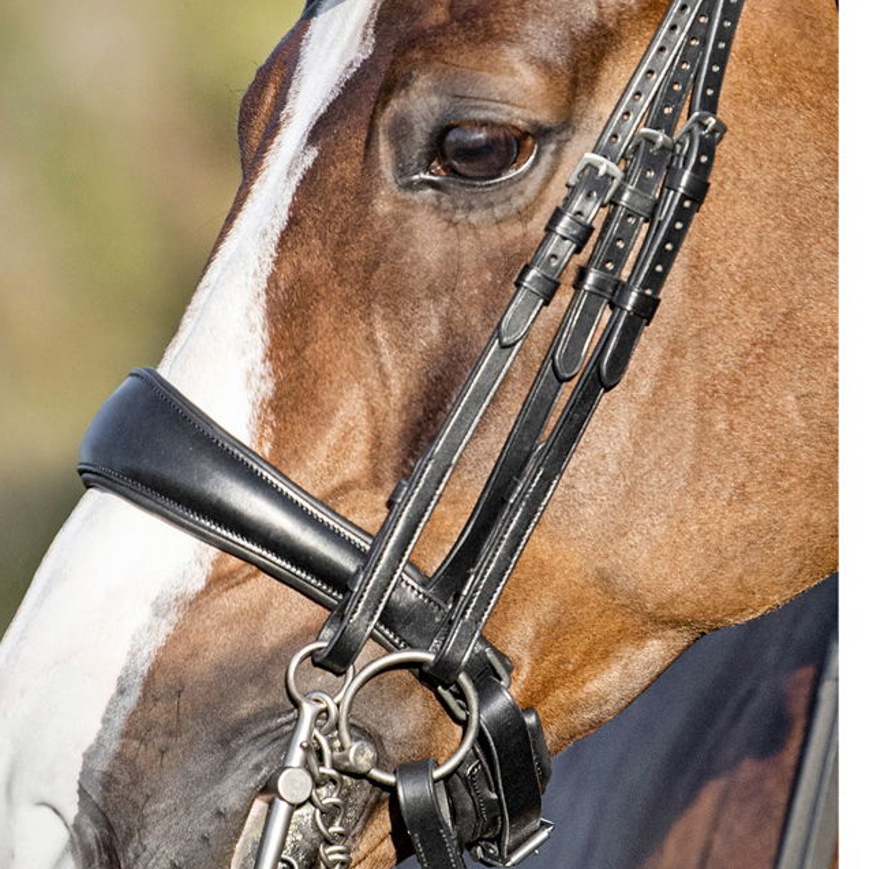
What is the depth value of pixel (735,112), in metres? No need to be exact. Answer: 0.86
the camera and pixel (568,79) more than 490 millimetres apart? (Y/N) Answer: Y.
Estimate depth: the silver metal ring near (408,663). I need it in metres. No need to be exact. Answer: 0.84
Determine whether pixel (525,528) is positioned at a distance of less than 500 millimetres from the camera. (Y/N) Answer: N.
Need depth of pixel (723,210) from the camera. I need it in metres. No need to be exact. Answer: 0.86
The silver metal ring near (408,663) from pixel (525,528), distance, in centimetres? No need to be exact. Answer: 8
